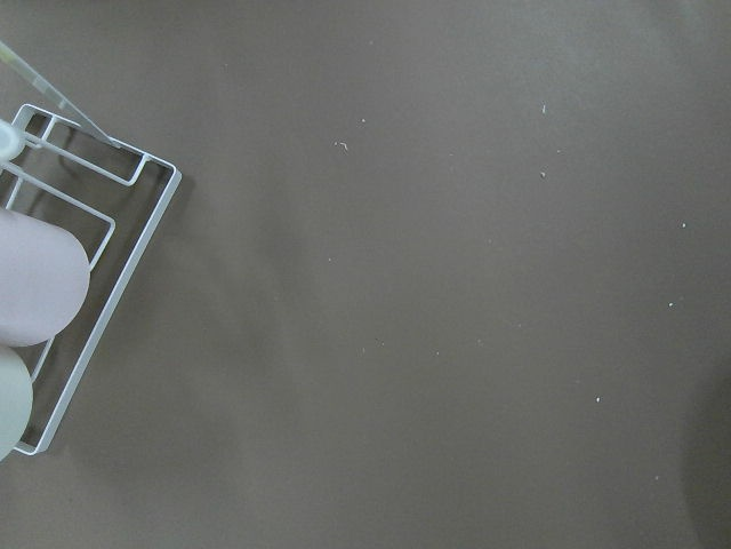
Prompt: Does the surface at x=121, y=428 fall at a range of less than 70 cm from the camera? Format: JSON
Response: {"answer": true}

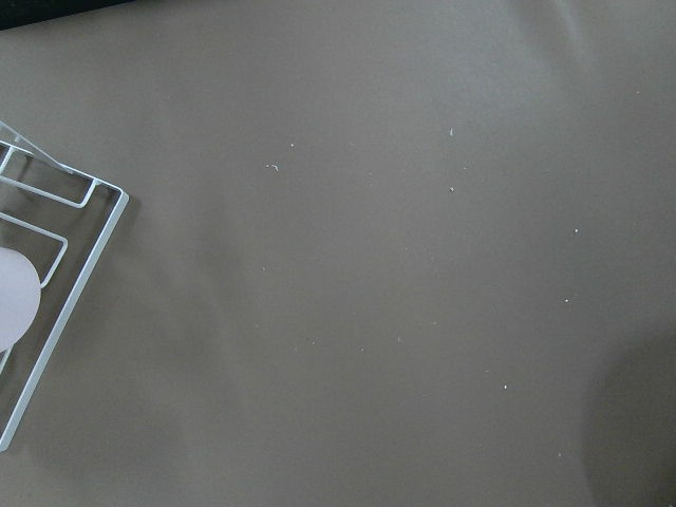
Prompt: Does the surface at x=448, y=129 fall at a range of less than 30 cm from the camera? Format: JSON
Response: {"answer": false}

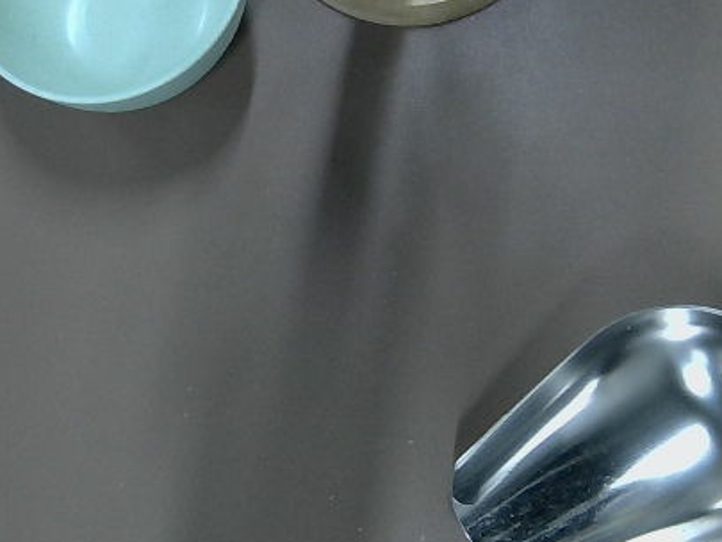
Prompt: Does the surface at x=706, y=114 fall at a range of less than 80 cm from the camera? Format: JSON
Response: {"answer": true}

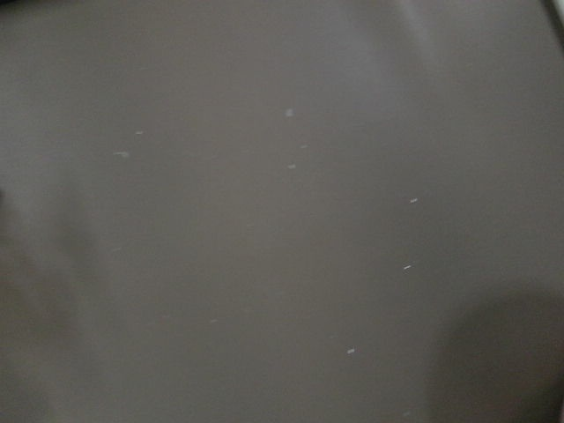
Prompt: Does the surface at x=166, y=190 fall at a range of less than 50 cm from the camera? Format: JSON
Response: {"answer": true}

